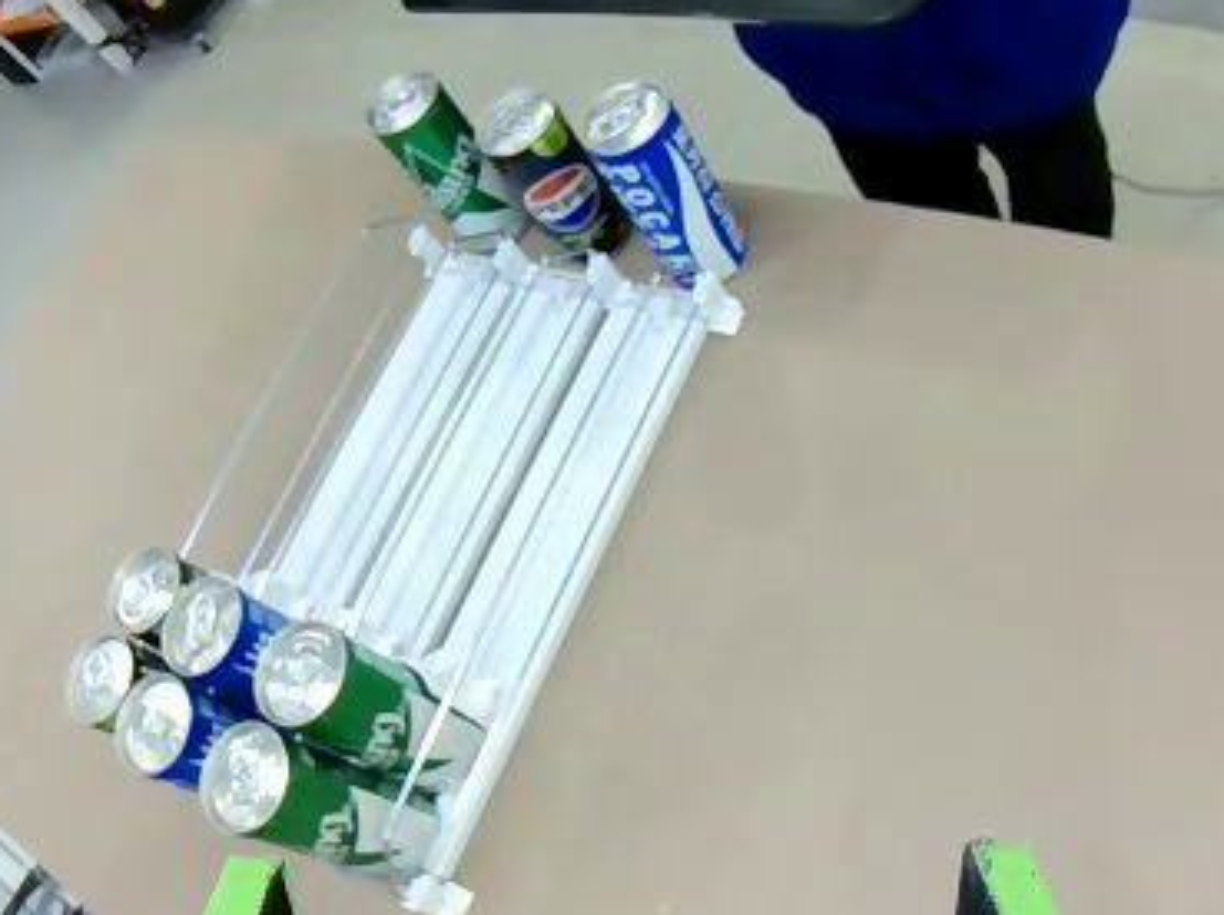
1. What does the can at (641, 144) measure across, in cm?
About 5.2 centimetres.
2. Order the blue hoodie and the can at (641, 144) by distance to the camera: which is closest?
The can.
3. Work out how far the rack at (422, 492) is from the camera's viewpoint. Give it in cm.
About 72.5 centimetres.
